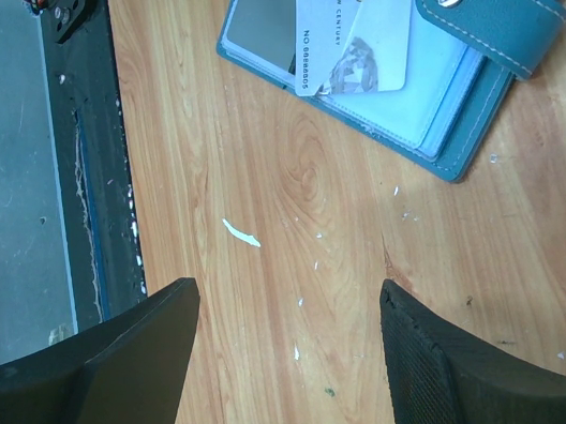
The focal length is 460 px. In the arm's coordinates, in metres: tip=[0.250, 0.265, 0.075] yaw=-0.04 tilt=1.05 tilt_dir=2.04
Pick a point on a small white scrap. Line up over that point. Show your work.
Small white scrap: pixel (244, 237)
Going straight down, the gripper lands at: (380, 274)
Error right in the picture ≈ -0.087 m
Error up in the picture ≈ 0.015 m
Picture right, in the arm's axes = (cos(yaw), sin(yaw)) = (cos(-0.04), sin(-0.04)) = (0.999, -0.040)
Picture up, in the arm's axes = (-sin(yaw), cos(yaw)) = (0.040, 0.999)
Move = error right × picture right + error up × picture up = -0.087 × (0.999, -0.040) + 0.015 × (0.040, 0.999) = (-0.086, 0.018) m
New position = tip + move = (0.250, 0.265) + (-0.086, 0.018) = (0.164, 0.283) m
Distance to move = √((-0.086)² + 0.018²) = 0.088 m
Lined up before moving (within 0.02 m)? 0.088 ≥ 0.02, so no
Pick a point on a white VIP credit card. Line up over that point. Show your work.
White VIP credit card: pixel (352, 5)
Going straight down, the gripper lands at: (380, 274)
Error right in the picture ≈ -0.005 m
Error up in the picture ≈ 0.110 m
Picture right, in the arm's axes = (cos(yaw), sin(yaw)) = (cos(-0.04), sin(-0.04)) = (0.999, -0.040)
Picture up, in the arm's axes = (-sin(yaw), cos(yaw)) = (0.040, 0.999)
Move = error right × picture right + error up × picture up = -0.005 × (0.999, -0.040) + 0.110 × (0.040, 0.999) = (-0.001, 0.110) m
New position = tip + move = (0.250, 0.265) + (-0.001, 0.110) = (0.249, 0.375) m
Distance to move = √((-0.001)² + 0.110²) = 0.110 m
Lined up before moving (within 0.02 m)? 0.110 ≥ 0.02, so no
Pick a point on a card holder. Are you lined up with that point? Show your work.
Card holder: pixel (488, 17)
Going straight down, the gripper lands at: (380, 274)
Error right in the picture ≈ 0.054 m
Error up in the picture ≈ 0.082 m
Picture right, in the arm's axes = (cos(yaw), sin(yaw)) = (cos(-0.04), sin(-0.04)) = (0.999, -0.040)
Picture up, in the arm's axes = (-sin(yaw), cos(yaw)) = (0.040, 0.999)
Move = error right × picture right + error up × picture up = 0.054 × (0.999, -0.040) + 0.082 × (0.040, 0.999) = (0.057, 0.080) m
New position = tip + move = (0.250, 0.265) + (0.057, 0.080) = (0.307, 0.345) m
Distance to move = √(0.057² + 0.080²) = 0.098 m
Lined up (within 0.02 m)? 0.098 ≥ 0.02, so no
